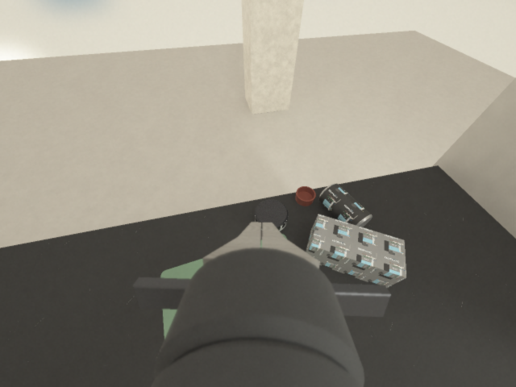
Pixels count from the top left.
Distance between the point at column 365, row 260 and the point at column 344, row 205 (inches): 5.7 inches
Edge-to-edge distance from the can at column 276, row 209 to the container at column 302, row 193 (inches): 2.0 inches
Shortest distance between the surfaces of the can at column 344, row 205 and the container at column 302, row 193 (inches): 0.4 inches
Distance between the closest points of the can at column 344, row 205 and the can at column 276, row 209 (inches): 3.8 inches
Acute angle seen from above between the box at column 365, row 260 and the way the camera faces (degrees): 70 deg
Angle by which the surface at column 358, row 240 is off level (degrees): 0 deg
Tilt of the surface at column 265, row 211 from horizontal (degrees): 0 deg
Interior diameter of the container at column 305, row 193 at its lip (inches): 1.9 inches
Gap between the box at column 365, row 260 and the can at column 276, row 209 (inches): 2.5 inches
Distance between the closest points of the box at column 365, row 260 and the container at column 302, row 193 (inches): 2.9 inches
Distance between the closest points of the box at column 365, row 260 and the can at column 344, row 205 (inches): 0.6 inches
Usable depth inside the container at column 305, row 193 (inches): 0.7 inches
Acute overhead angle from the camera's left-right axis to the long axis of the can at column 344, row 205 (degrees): 59 deg
